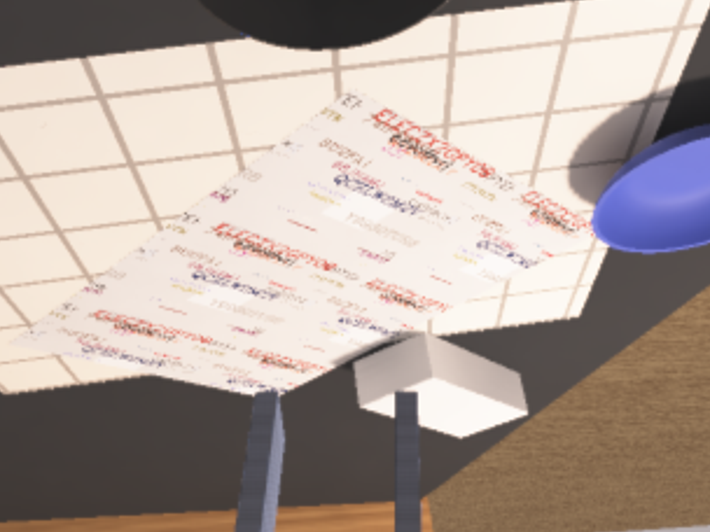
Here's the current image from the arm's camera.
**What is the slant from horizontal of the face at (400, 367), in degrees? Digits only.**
90

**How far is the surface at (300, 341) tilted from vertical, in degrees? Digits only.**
90

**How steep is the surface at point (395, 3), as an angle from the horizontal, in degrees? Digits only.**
60

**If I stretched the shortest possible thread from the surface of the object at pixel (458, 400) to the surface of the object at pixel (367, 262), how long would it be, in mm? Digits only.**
5

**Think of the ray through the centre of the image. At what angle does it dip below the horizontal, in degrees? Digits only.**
28

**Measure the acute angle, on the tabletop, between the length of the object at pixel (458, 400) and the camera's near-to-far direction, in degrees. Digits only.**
35

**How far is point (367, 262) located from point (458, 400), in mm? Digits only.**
174

